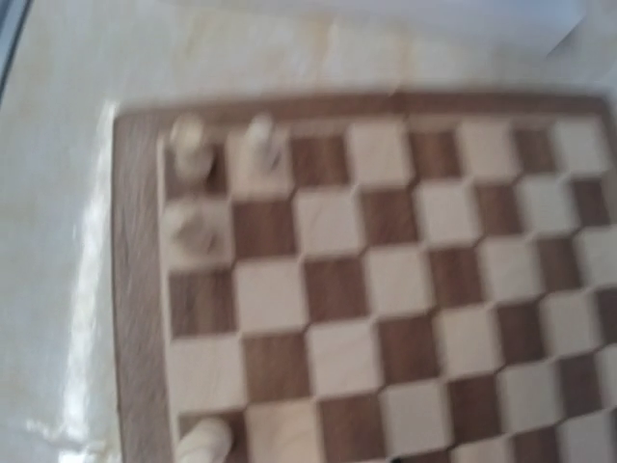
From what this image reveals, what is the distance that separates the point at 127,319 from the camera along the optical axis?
8.17 inches

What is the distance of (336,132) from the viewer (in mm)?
240

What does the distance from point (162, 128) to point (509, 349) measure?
0.649 feet

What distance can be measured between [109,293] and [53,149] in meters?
0.087

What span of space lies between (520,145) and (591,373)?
0.125 metres

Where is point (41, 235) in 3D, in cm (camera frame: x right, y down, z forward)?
(-13.6, 0.2, 23.7)

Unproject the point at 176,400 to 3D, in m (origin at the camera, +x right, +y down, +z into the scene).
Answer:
(-0.054, 0.072, 0.201)

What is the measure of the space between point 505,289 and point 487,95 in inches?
4.23

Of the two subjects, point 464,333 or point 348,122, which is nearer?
point 464,333

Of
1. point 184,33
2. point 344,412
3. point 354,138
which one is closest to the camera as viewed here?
point 344,412

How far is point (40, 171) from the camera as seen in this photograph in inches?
9.66

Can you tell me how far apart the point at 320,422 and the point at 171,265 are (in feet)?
0.312

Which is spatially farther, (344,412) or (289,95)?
(289,95)

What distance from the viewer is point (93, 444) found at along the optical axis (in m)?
0.213

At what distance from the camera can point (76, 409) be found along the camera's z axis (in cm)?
21.7

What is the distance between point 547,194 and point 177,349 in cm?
20.0

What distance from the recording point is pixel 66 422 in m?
0.214

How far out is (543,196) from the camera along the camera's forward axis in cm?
24.4

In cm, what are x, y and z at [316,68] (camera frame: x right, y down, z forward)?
(0.7, -9.5, 27.8)

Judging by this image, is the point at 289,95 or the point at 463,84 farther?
the point at 463,84

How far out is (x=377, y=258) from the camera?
0.225m

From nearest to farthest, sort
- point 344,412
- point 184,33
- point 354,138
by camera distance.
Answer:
point 344,412 < point 354,138 < point 184,33

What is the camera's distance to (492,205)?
239 mm
